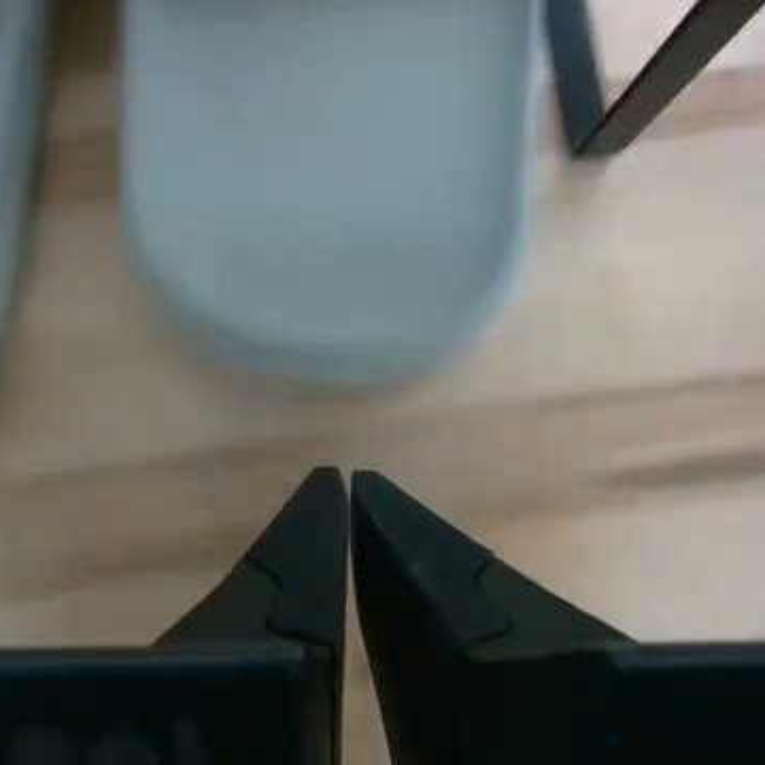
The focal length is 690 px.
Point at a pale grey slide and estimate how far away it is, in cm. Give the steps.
Location: (330, 115)
Endpoints: (124, 192), (528, 192)
Size in the image = 528 - 124 = 404 px
Actual size ≈ 7.7 cm
Distance = focal length · actual size / size in the image = 690 · 7.7 / 404 = 13.2 cm
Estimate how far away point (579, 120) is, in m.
0.15
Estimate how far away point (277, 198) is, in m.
0.13
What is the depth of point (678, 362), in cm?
14.8
